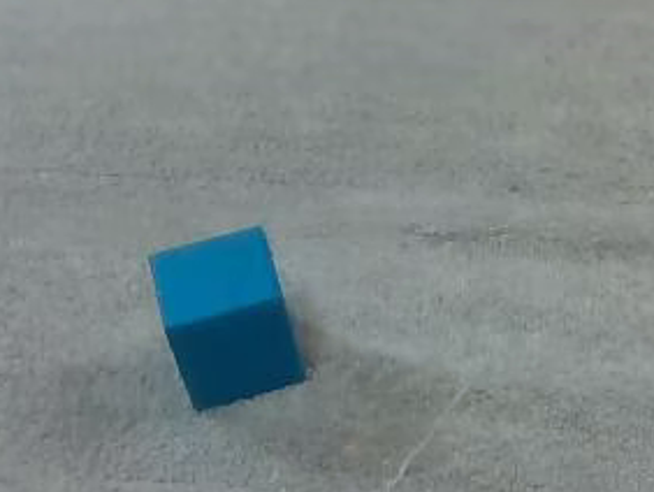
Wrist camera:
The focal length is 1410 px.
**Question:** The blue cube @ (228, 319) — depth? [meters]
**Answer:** 0.468 m

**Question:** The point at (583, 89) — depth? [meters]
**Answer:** 0.606 m

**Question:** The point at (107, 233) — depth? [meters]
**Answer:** 0.579 m

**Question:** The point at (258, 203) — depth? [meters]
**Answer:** 0.579 m

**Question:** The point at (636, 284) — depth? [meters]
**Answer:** 0.498 m

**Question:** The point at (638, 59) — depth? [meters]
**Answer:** 0.617 m

